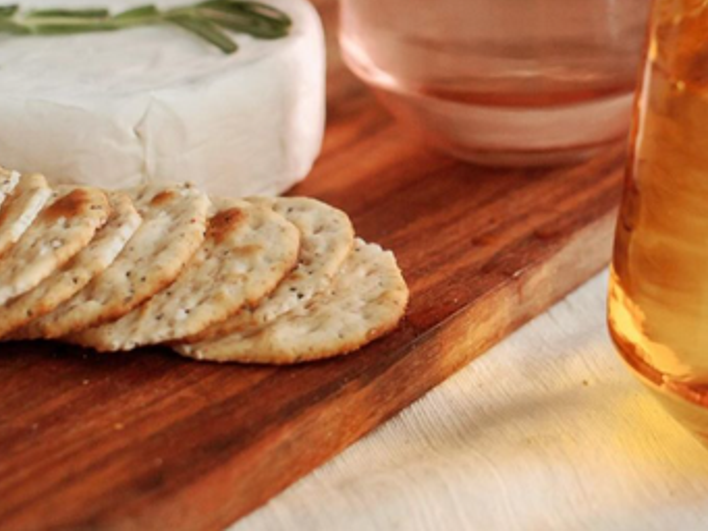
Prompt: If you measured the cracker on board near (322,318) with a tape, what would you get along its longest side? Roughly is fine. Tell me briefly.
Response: It comes to about 50 millimeters.

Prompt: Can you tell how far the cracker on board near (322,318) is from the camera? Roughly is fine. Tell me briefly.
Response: About 554 millimeters from the camera.

